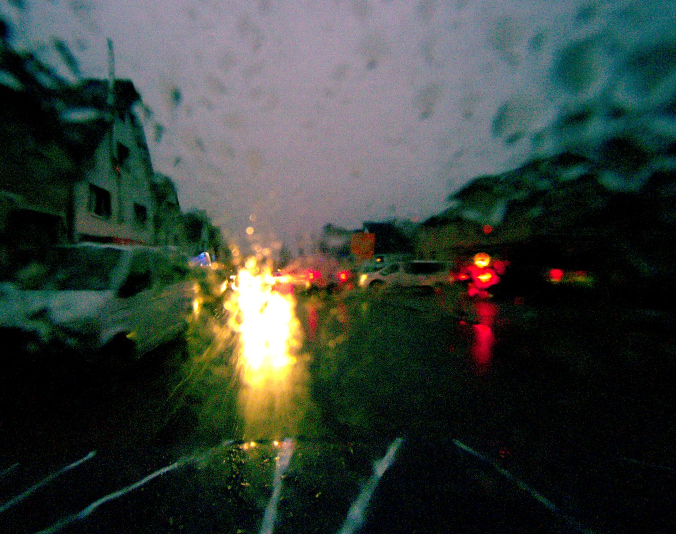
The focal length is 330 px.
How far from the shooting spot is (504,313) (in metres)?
12.4

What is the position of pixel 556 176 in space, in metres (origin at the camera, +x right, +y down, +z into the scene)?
(4.90, -2.06, 8.38)

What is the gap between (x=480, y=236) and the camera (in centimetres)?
3476

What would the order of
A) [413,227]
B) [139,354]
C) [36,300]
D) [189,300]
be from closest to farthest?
[36,300] → [139,354] → [189,300] → [413,227]

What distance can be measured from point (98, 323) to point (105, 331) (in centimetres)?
13

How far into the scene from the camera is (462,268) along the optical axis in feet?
123

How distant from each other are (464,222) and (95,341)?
3733 centimetres

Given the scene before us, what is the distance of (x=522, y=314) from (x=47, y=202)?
16.7m

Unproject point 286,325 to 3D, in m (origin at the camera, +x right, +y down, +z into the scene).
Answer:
(-1.55, 1.78, 9.68)

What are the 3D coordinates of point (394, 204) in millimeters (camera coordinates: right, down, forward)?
(3785, -4344, 23728)

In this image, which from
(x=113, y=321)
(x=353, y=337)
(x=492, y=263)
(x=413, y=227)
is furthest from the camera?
(x=413, y=227)

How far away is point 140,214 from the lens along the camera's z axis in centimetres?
1793

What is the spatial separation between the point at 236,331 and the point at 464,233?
109 feet

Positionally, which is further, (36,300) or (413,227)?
(413,227)

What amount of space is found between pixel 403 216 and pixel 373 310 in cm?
738

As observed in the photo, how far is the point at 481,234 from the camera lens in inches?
1387

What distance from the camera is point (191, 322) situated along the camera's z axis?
6.64 meters

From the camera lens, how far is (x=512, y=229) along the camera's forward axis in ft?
104

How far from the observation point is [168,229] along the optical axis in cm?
2591

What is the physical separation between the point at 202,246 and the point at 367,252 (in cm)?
2858

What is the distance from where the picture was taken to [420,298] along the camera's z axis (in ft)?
60.9

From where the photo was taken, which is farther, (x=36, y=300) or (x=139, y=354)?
(x=139, y=354)
